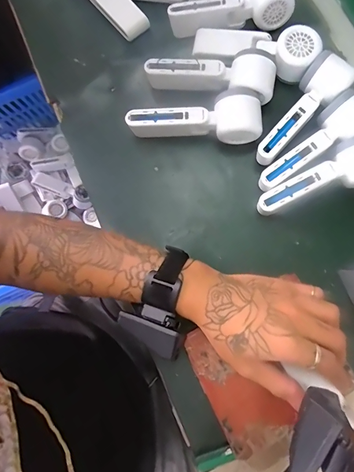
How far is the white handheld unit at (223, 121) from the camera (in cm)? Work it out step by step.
Opposite edges: (125, 117), (261, 117)
Real size ≈ 17.3 cm
Size in pixels = 261 − 125 = 136 px
Focal length ≈ 330 px
Depth = focal length × real size / size in pixels = 330 × 17.3 / 136 = 42.0 cm
